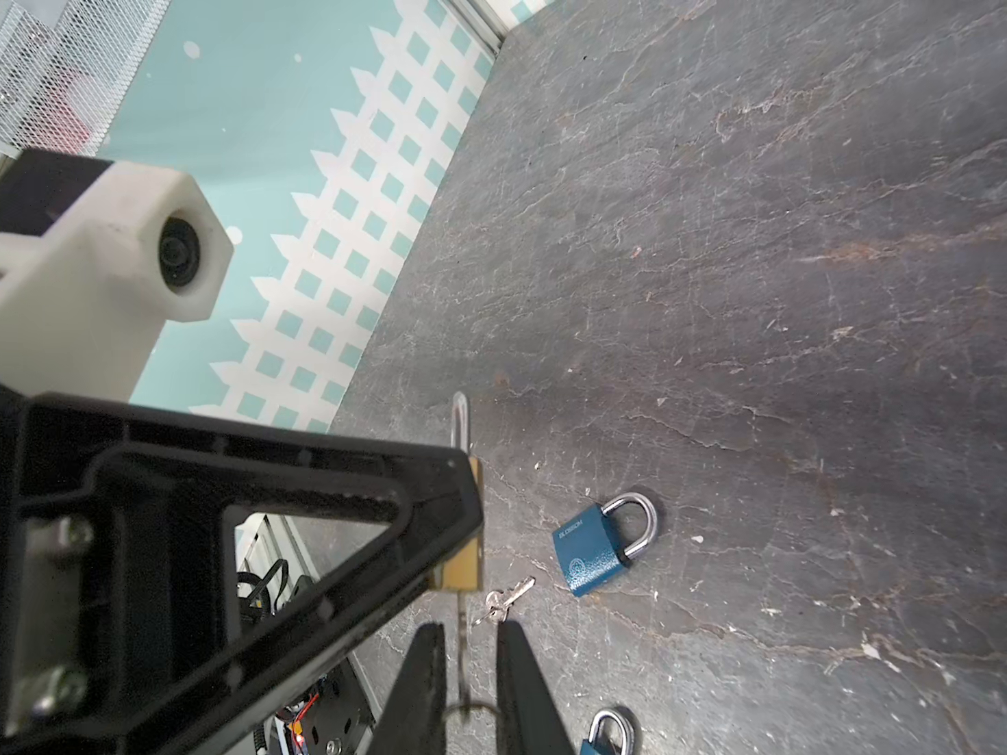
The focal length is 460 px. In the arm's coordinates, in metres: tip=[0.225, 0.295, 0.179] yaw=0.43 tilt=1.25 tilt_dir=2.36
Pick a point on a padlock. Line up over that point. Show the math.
Padlock: at (586, 540)
Spot straight below the gripper: (467, 656)
Offset right in the image: about -0.064 m, after correcting for the viewing angle (in raw pixels, the point is right of the landing spot)
Offset up in the image: about 0.074 m
Image right, in the arm's axes = (cos(yaw), sin(yaw)) = (cos(0.43), sin(0.43)) = (0.909, 0.417)
Image up, in the arm's axes = (-sin(yaw), cos(yaw)) = (-0.417, 0.909)
Move = offset right * image right + offset up * image up = -0.064 * (0.909, 0.417) + 0.074 * (-0.417, 0.909) = (-0.089, 0.041) m
Target = tip + move = (0.225, 0.295) + (-0.089, 0.041) = (0.136, 0.336) m
Distance to move = sqrt((-0.089)^2 + 0.041^2) = 0.098 m
Already lined up (within 0.02 m)? 0.098 >= 0.02, so no
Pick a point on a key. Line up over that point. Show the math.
Key: at (499, 606)
Spot straight below the gripper: (467, 656)
Offset right in the image: about -0.146 m, after correcting for the viewing angle (in raw pixels, the point is right of the landing spot)
Offset up in the image: about 0.058 m
Image right, in the arm's axes = (cos(yaw), sin(yaw)) = (cos(0.43), sin(0.43)) = (0.909, 0.417)
Image up, in the arm's axes = (-sin(yaw), cos(yaw)) = (-0.417, 0.909)
Move = offset right * image right + offset up * image up = -0.146 * (0.909, 0.417) + 0.058 * (-0.417, 0.909) = (-0.157, -0.008) m
Target = tip + move = (0.225, 0.295) + (-0.157, -0.008) = (0.068, 0.287) m
Distance to move = sqrt((-0.157)^2 + (-0.008)^2) = 0.157 m
Already lined up (within 0.02 m)? 0.157 >= 0.02, so no
